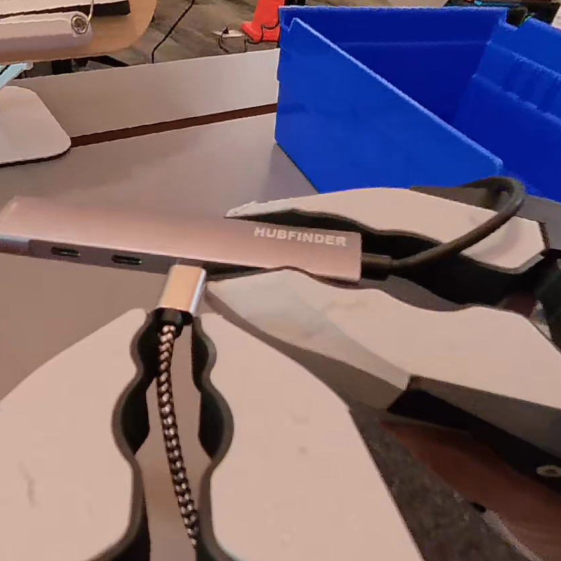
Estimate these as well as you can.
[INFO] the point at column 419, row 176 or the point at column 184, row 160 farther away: The point at column 184, row 160
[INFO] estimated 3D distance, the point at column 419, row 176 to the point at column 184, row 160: 21.7 centimetres
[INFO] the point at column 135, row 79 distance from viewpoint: 61.2 centimetres
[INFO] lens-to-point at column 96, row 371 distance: 9.6 centimetres
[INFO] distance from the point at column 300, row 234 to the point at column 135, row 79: 52.6 centimetres
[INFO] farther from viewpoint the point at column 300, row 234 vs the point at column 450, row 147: The point at column 450, row 147
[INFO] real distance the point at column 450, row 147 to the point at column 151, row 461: 21.4 centimetres
